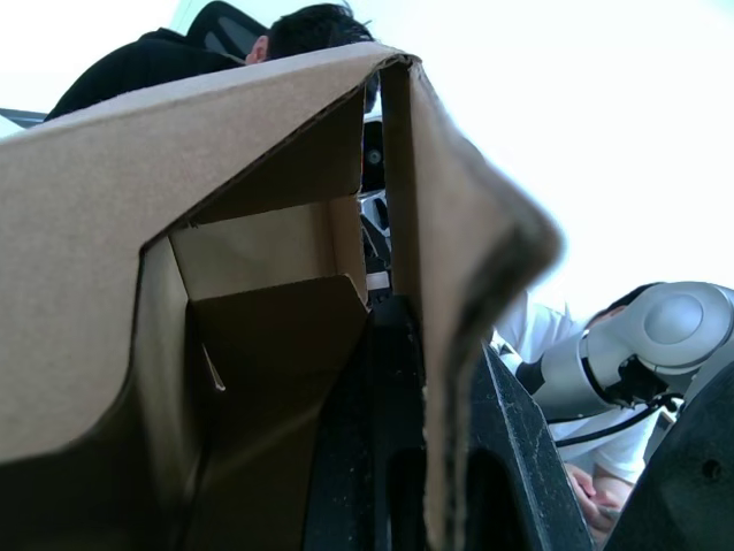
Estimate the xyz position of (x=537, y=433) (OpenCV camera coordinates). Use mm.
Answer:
(25, 23, 65)

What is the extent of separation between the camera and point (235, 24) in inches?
36.92

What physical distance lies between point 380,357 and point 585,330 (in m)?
0.320

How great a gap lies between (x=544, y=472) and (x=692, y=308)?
0.299m

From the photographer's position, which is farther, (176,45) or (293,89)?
(176,45)

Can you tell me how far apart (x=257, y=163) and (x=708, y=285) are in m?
0.340

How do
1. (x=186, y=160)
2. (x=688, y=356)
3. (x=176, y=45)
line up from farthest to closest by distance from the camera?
(x=176, y=45)
(x=688, y=356)
(x=186, y=160)

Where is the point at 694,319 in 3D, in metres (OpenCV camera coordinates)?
(0.212, 0.028, 0.290)

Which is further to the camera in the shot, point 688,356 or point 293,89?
point 688,356

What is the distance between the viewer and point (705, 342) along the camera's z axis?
0.283 m

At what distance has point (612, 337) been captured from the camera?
0.319 meters

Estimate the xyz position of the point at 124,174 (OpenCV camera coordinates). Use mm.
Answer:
(-29, -12, 55)

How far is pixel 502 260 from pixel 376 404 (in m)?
0.027

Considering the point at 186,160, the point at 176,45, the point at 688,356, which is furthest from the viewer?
the point at 176,45

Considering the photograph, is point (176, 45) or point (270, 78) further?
point (176, 45)

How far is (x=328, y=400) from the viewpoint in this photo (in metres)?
0.067

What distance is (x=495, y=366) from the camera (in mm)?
72

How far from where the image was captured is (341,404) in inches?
2.63

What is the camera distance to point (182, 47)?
89.1 cm

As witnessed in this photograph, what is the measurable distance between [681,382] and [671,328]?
36 millimetres

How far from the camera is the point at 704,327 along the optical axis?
0.939 feet

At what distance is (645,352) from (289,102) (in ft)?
1.043

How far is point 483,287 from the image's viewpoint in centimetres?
6.0
